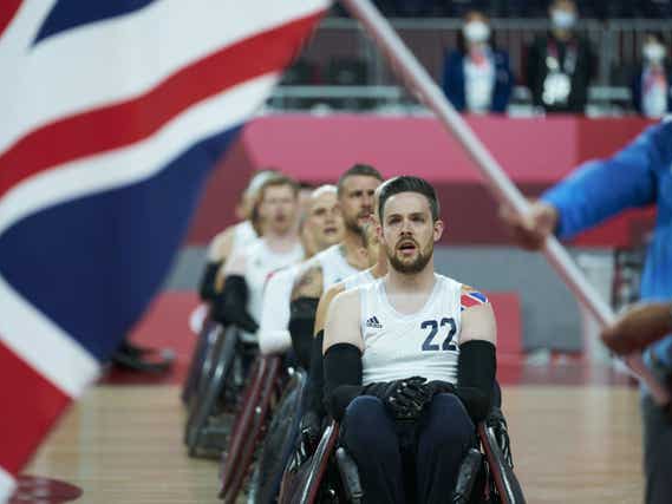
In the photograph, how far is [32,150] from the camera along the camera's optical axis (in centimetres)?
632

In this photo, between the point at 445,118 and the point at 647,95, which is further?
the point at 647,95

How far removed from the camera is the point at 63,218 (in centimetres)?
631

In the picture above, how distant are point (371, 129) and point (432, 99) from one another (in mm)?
22253

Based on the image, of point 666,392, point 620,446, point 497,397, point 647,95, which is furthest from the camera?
point 647,95

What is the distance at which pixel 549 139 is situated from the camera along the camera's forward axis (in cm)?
2814

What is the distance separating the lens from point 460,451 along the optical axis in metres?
9.08

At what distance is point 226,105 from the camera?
6422mm

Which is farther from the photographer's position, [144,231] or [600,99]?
[600,99]

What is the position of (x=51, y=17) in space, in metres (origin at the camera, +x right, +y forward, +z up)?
(-0.57, 6.43, 0.47)

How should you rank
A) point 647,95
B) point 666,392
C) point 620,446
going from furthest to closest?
point 647,95 > point 620,446 > point 666,392

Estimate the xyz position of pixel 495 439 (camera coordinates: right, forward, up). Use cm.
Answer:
(46, 930, -54)

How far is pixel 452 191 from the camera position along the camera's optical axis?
2934 centimetres

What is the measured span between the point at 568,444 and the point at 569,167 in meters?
10.0

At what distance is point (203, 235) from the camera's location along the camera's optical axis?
2922 centimetres

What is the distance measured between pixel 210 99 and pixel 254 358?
1020cm

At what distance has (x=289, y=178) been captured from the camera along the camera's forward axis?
17.0m

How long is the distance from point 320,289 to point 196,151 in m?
5.90

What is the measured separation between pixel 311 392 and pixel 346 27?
22464 mm

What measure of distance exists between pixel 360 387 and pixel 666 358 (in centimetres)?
358

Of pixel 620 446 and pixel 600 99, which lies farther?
pixel 600 99

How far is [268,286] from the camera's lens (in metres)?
13.5

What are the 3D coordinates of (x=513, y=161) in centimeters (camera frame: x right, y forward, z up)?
(156, 2823, 80)
